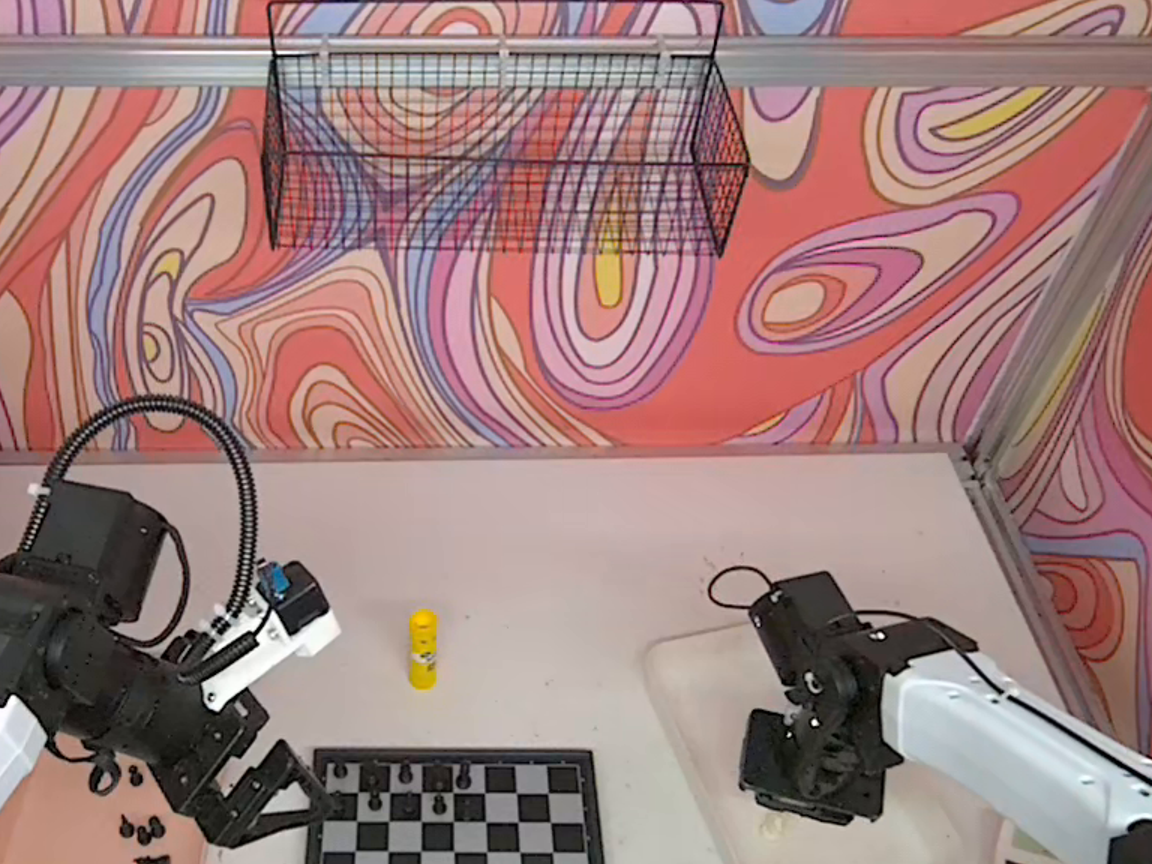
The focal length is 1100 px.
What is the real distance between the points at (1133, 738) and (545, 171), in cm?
77.3
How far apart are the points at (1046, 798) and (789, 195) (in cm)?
69.5
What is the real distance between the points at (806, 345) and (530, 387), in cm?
29.7
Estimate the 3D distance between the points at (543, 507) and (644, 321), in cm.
23.0
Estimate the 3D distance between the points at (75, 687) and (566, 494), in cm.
82.2
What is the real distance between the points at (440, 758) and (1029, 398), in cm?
78.2
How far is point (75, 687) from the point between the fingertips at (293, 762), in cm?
22.1
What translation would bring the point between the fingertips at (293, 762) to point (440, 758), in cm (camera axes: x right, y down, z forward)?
10.1, 4.2, 24.8
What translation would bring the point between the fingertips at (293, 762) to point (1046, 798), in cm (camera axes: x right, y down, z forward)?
39.0, -1.4, -17.1
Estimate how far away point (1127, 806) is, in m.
0.499
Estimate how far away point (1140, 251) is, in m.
1.031
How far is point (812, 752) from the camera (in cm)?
76.1
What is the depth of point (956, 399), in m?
1.249
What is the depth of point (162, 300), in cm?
112.4
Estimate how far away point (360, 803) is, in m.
0.941
